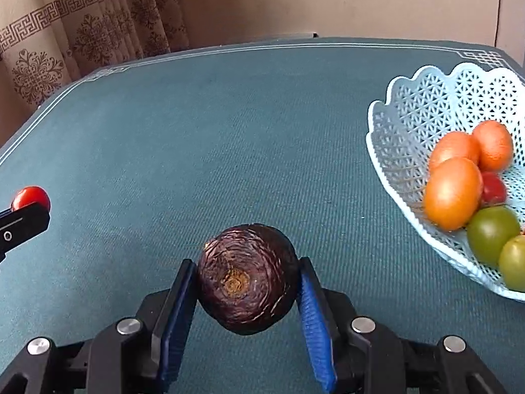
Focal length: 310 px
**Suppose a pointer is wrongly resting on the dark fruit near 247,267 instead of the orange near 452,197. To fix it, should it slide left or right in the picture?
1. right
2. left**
1

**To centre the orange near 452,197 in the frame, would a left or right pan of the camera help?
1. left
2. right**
2

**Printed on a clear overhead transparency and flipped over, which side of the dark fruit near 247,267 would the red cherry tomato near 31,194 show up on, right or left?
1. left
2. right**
2

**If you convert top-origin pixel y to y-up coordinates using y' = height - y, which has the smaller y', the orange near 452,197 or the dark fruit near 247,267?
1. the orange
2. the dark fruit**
2

